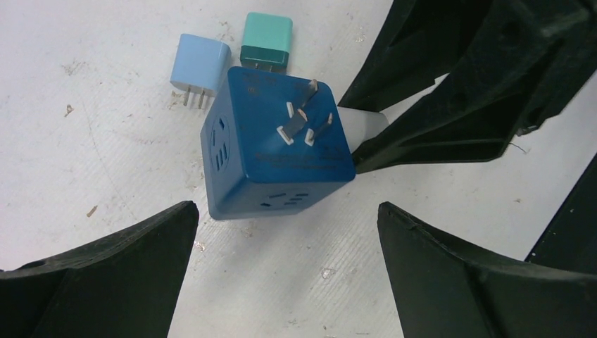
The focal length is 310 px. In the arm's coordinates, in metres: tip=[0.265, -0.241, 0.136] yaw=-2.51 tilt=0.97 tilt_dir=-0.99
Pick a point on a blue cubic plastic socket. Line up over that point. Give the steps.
Blue cubic plastic socket: at (270, 177)
Going straight down, the gripper lands at: (286, 207)
Offset right in the image ~ -0.007 m
Offset up in the image ~ 0.013 m
Image right, in the arm's axes = (cos(yaw), sin(yaw)) = (cos(-2.51), sin(-2.51)) = (-0.807, -0.590)
Image up, in the arm's axes = (-sin(yaw), cos(yaw)) = (0.590, -0.807)
Move = offset right * image right + offset up * image up = -0.007 * (-0.807, -0.590) + 0.013 * (0.590, -0.807) = (0.013, -0.006) m
Goal = tip + move = (0.265, -0.241) + (0.013, -0.006) = (0.278, -0.247) m
Distance to move = sqrt(0.013**2 + (-0.006)**2) = 0.014 m
Already lined up (within 0.02 m)? 0.014 < 0.02, so yes
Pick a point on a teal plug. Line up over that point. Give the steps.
Teal plug: at (268, 28)
Going straight down, the gripper lands at: (286, 207)
Offset right in the image ~ -0.014 m
Offset up in the image ~ 0.147 m
Image right, in the arm's axes = (cos(yaw), sin(yaw)) = (cos(-2.51), sin(-2.51)) = (-0.807, -0.590)
Image up, in the arm's axes = (-sin(yaw), cos(yaw)) = (0.590, -0.807)
Move = offset right * image right + offset up * image up = -0.014 * (-0.807, -0.590) + 0.147 * (0.590, -0.807) = (0.098, -0.110) m
Goal = tip + move = (0.265, -0.241) + (0.098, -0.110) = (0.363, -0.351) m
Distance to move = sqrt(0.098**2 + (-0.110)**2) = 0.147 m
Already lined up (within 0.02 m)? 0.147 >= 0.02, so no
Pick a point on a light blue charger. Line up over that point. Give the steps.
Light blue charger: at (202, 61)
Going straight down, the gripper lands at: (286, 207)
Offset right in the image ~ -0.068 m
Offset up in the image ~ 0.115 m
Image right, in the arm's axes = (cos(yaw), sin(yaw)) = (cos(-2.51), sin(-2.51)) = (-0.807, -0.590)
Image up, in the arm's axes = (-sin(yaw), cos(yaw)) = (0.590, -0.807)
Move = offset right * image right + offset up * image up = -0.068 * (-0.807, -0.590) + 0.115 * (0.590, -0.807) = (0.123, -0.053) m
Goal = tip + move = (0.265, -0.241) + (0.123, -0.053) = (0.388, -0.294) m
Distance to move = sqrt(0.123**2 + (-0.053)**2) = 0.134 m
Already lined up (within 0.02 m)? 0.134 >= 0.02, so no
